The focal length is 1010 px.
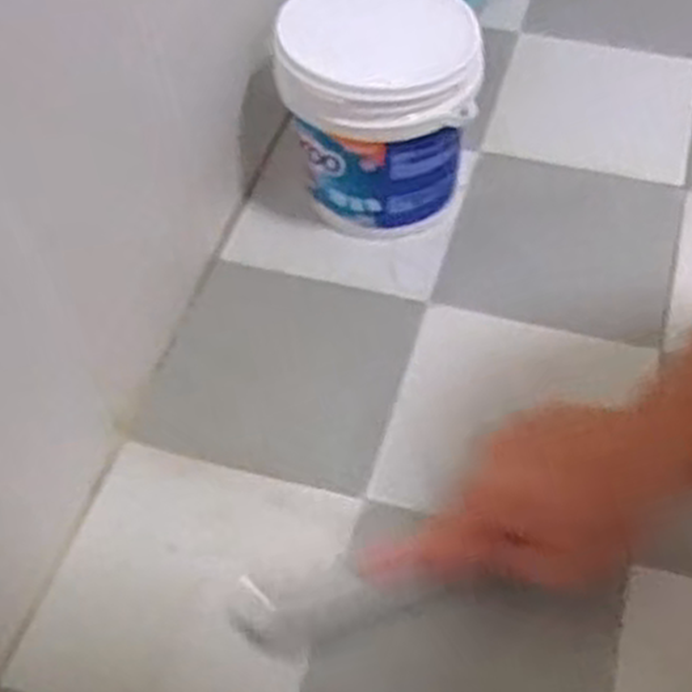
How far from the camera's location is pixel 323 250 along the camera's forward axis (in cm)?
70.3

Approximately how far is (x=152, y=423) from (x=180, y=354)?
54mm

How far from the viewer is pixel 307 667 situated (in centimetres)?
51.2

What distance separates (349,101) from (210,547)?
0.873ft

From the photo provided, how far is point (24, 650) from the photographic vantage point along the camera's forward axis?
529 millimetres

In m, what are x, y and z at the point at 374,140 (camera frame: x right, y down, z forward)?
(0.017, -0.126, 0.620)

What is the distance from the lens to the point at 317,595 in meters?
0.531

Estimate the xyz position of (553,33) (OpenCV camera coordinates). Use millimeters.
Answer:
(172, -260, 827)

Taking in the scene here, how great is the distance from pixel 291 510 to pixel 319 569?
44 millimetres

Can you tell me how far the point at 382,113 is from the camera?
595 millimetres

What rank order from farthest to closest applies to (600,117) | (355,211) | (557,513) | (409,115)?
(600,117)
(355,211)
(409,115)
(557,513)

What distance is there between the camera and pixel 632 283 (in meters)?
0.663

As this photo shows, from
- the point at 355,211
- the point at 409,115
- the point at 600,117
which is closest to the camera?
the point at 409,115

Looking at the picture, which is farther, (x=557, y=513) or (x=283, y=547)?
(x=283, y=547)

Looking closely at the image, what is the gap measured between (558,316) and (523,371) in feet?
0.178

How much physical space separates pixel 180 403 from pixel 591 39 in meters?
0.465

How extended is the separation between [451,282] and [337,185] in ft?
0.325

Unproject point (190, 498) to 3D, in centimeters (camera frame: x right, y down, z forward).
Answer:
(-8.8, 8.7, 57.9)

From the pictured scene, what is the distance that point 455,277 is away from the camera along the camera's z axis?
2.204 ft

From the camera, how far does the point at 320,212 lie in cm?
72.6

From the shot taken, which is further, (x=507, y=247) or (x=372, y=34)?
(x=507, y=247)

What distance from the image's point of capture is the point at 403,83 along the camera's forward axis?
58.7 centimetres

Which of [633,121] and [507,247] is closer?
[507,247]
